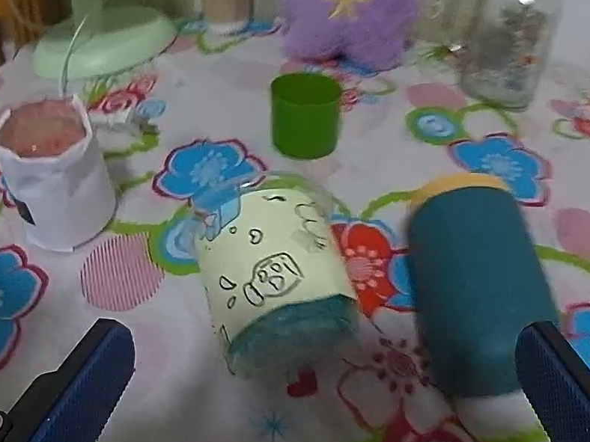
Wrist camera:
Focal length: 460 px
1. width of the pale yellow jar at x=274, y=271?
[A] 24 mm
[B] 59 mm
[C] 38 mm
B
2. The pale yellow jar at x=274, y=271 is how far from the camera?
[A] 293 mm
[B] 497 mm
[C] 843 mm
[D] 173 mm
D
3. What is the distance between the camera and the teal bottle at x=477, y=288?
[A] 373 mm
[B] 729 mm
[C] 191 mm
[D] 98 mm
C
